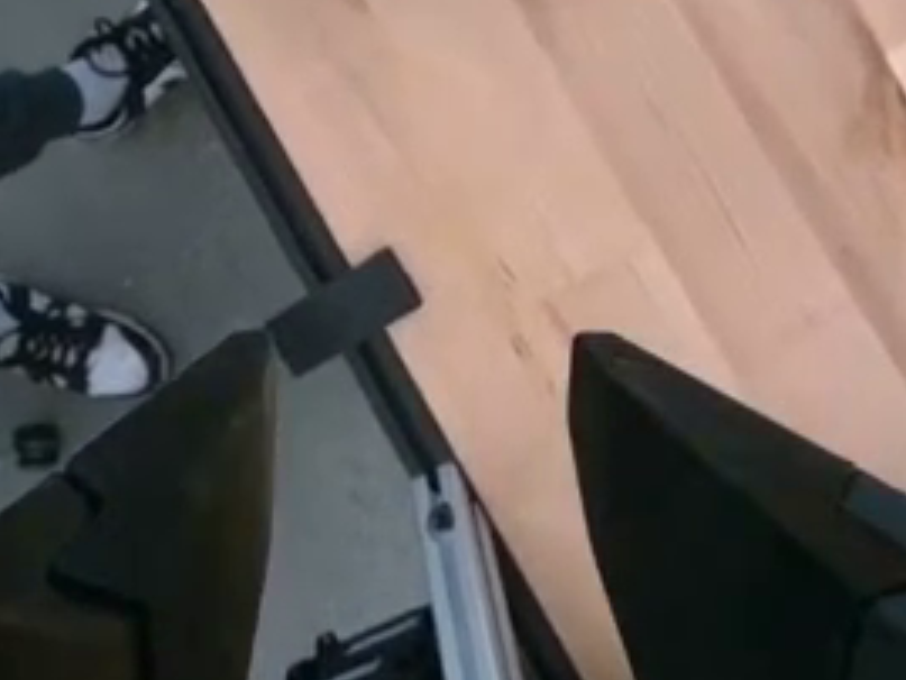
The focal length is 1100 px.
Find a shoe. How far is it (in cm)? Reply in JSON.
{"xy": [75, 345], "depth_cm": 136.7}
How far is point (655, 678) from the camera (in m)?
0.09
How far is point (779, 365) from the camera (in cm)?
36.7
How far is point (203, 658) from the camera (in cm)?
7.3
